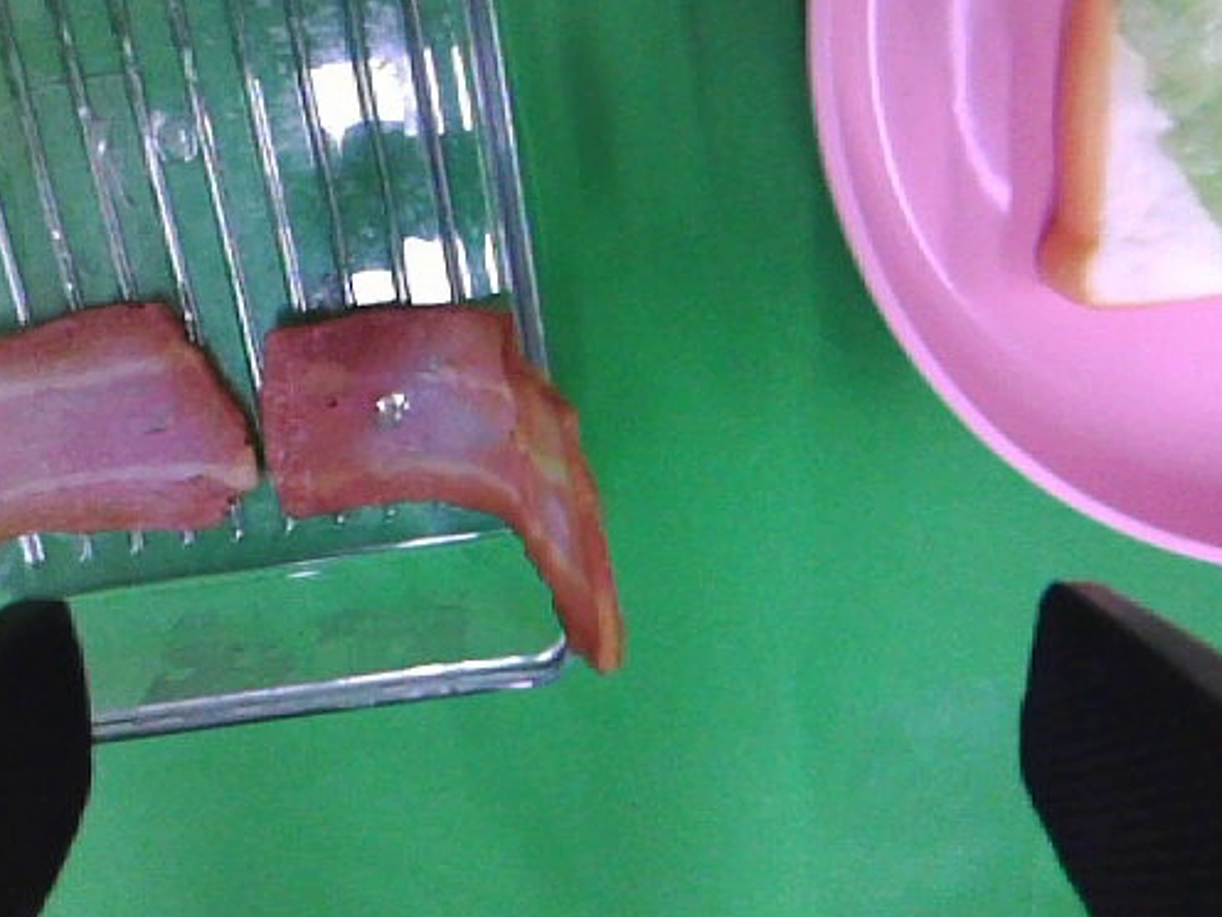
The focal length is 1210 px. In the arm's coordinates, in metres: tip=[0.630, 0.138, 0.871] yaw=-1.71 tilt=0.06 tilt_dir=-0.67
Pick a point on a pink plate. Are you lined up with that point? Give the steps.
Pink plate: at (1181, 422)
Where the gripper would land: (533, 426)
Error right in the image ≈ 0.132 m
Error up in the image ≈ -0.017 m
Image right, in the arm's axes = (cos(yaw), sin(yaw)) = (cos(-1.71), sin(-1.71)) = (-0.139, -0.990)
Image up, in the arm's axes = (-sin(yaw), cos(yaw)) = (0.990, -0.139)
Move = error right × image right + error up × image up = 0.132 × (-0.139, -0.990) + (-0.017) × (0.990, -0.139) = (-0.035, -0.128) m
Target = tip + move = (0.630, 0.138) + (-0.035, -0.128) = (0.595, 0.010) m
Length of the move = √((-0.035)² + (-0.128)²) = 0.133 m
Lined up (within 0.02 m)? 0.133 ≥ 0.02, so no
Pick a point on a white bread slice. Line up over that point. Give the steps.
White bread slice: at (1132, 237)
Where the gripper would land: (533, 426)
Error right in the image ≈ 0.111 m
Error up in the image ≈ 0.023 m
Image right, in the arm's axes = (cos(yaw), sin(yaw)) = (cos(-1.71), sin(-1.71)) = (-0.139, -0.990)
Image up, in the arm's axes = (-sin(yaw), cos(yaw)) = (0.990, -0.139)
Move = error right × image right + error up × image up = 0.111 × (-0.139, -0.990) + 0.023 × (0.990, -0.139) = (0.007, -0.113) m
Target = tip + move = (0.630, 0.138) + (0.007, -0.113) = (0.637, 0.025) m
Length of the move = √(0.007² + (-0.113)²) = 0.113 m
Already lined up (within 0.02 m)? 0.113 ≥ 0.02, so no
